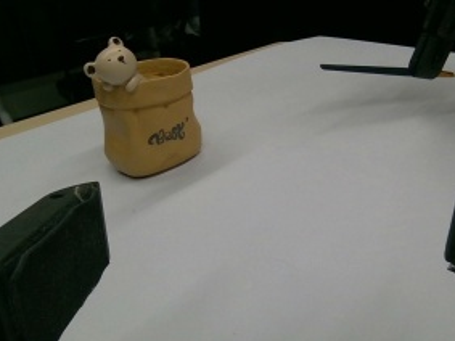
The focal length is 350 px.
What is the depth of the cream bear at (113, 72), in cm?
24.5
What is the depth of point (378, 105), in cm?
39.3
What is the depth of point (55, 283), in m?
0.070
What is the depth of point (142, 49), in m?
1.688
